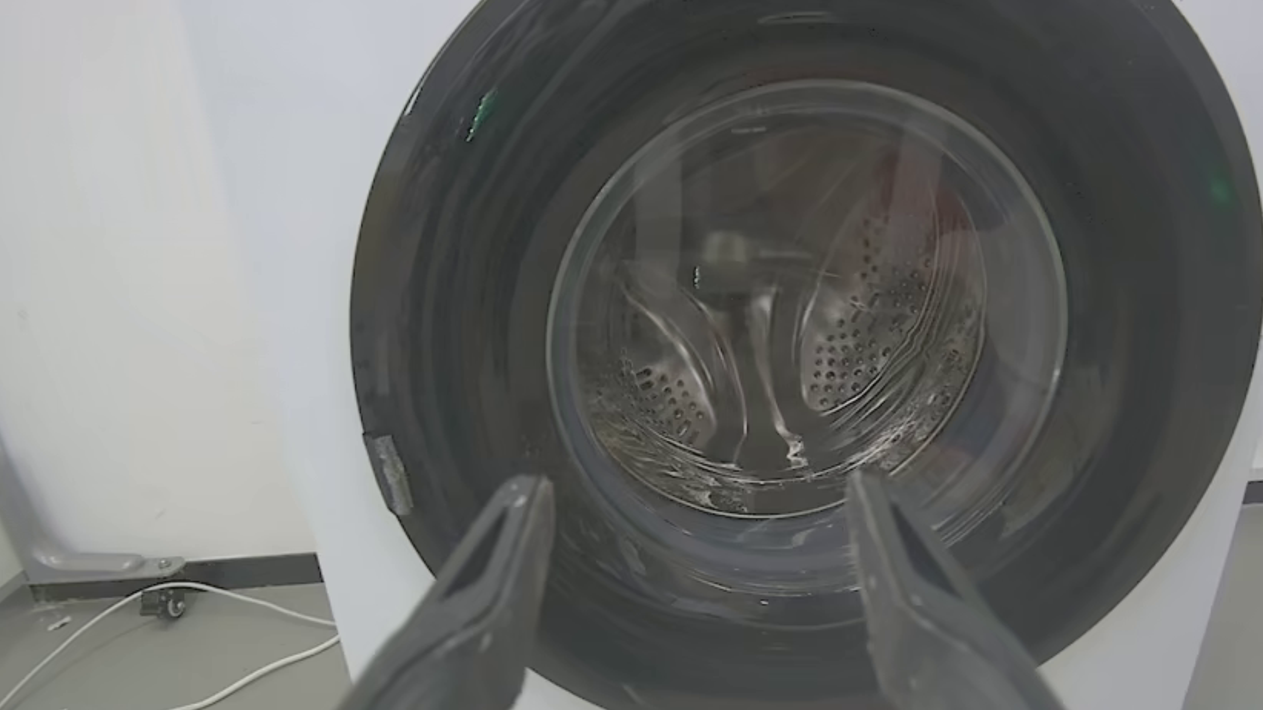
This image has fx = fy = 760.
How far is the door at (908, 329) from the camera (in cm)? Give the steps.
True size: about 48.6 cm
Edges: (351, 329), (1259, 329)
Size in pixels = 1259 - 351 = 908 px
Depth = focal length * true size / size in pixels = 760 * 48.6 / 908 = 40.7 cm
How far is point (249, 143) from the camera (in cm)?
37.2
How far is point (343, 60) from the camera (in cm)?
36.3
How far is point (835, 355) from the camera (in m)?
0.509
